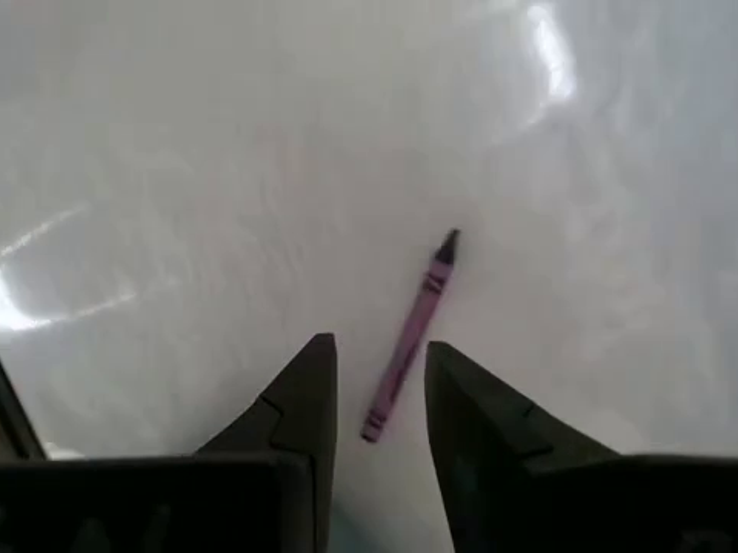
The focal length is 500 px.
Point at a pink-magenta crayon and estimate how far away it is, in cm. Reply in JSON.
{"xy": [442, 266], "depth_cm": 18.6}
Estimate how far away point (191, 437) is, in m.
0.225
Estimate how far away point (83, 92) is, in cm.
20.3
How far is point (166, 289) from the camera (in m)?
0.213
